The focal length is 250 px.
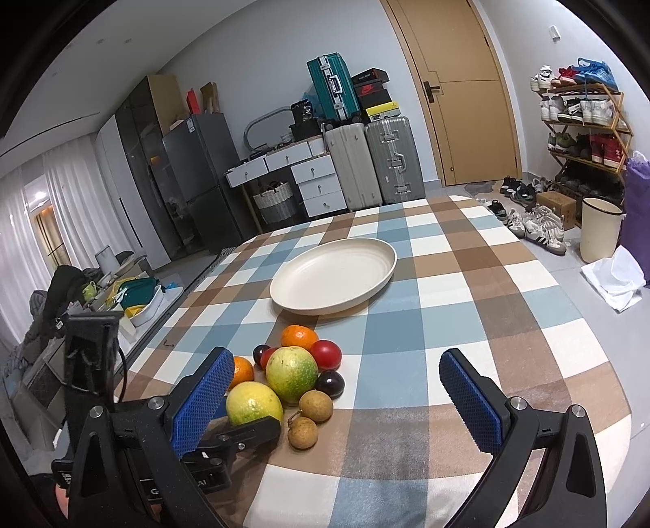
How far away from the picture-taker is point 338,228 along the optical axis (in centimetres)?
62.8

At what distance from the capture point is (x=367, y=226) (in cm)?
58.1

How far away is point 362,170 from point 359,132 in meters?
0.348

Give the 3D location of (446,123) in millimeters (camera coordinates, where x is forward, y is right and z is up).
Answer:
(1881, 1060, 1530)

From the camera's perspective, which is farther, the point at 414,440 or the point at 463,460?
the point at 414,440

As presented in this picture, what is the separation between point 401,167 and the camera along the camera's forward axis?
1.887 m

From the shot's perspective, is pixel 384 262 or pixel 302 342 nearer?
pixel 302 342

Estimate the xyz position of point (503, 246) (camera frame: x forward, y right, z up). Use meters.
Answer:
(0.346, 0.277, 0.058)

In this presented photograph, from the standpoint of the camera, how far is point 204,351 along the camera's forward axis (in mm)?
339

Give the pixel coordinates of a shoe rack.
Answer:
(581, 134)

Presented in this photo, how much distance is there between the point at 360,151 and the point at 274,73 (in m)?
1.206

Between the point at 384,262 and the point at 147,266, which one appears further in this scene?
the point at 147,266

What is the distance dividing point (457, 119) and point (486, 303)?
8.001 ft

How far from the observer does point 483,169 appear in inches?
79.86

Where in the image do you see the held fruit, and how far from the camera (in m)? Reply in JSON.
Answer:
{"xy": [254, 404], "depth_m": 0.188}

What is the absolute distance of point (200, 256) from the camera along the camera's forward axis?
2.813 metres

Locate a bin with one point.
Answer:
[599, 228]

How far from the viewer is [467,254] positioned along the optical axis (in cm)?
35.9

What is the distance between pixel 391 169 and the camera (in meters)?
1.922

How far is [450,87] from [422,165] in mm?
901
